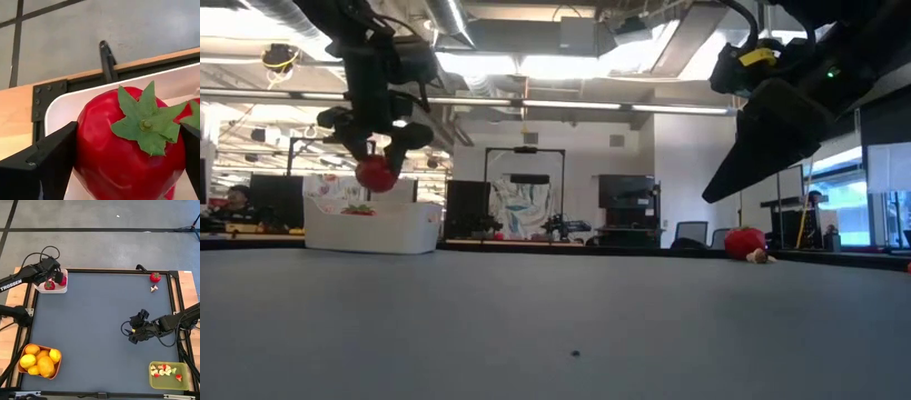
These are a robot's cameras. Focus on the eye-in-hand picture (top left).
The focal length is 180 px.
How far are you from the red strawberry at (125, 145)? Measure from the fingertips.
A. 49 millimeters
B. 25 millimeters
B
